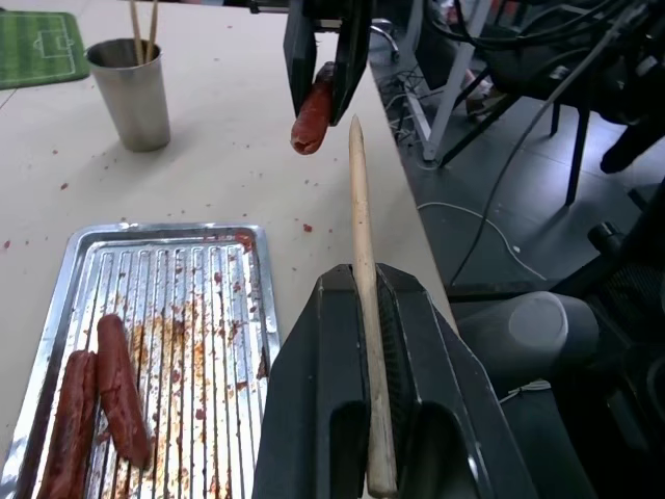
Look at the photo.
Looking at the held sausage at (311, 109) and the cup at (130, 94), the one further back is the cup.
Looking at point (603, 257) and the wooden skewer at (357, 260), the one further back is point (603, 257).
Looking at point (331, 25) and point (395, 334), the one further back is point (331, 25).
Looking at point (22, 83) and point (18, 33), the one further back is point (18, 33).
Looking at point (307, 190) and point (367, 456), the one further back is point (307, 190).
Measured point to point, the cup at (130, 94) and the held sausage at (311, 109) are 23 centimetres apart.
